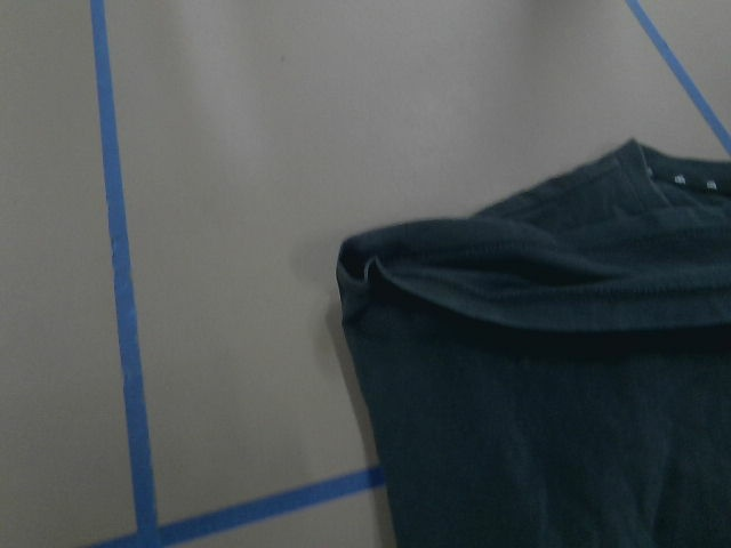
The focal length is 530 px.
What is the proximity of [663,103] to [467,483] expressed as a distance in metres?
0.30

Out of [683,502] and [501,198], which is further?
[501,198]

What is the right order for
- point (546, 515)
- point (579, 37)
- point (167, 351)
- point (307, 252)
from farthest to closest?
1. point (579, 37)
2. point (307, 252)
3. point (167, 351)
4. point (546, 515)

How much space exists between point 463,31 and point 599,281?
0.22 meters

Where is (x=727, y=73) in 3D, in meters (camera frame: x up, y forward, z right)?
(0.152, 0.393, 0.269)

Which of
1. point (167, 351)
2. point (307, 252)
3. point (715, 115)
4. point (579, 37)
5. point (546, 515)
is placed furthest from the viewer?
point (579, 37)

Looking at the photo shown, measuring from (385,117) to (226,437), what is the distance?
0.746 ft

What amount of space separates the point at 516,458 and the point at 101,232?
26.5cm

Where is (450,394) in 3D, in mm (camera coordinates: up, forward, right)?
(-61, 277, 44)

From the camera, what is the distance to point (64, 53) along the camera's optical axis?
1.224 feet

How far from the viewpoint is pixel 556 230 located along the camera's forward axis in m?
0.32

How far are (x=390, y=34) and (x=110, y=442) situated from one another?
327mm

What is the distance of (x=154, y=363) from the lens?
283 mm

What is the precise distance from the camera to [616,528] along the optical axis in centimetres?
25.5

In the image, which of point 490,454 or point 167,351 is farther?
point 167,351

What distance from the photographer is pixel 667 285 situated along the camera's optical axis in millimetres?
310

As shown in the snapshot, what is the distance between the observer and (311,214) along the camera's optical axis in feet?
1.07

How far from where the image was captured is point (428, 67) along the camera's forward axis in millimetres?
381

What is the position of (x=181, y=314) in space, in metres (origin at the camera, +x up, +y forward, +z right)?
(-0.021, 0.295, -0.103)

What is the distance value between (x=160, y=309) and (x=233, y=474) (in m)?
0.10

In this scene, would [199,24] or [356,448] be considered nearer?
[356,448]

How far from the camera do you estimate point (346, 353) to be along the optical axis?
0.29 meters

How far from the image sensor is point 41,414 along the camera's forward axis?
269 millimetres
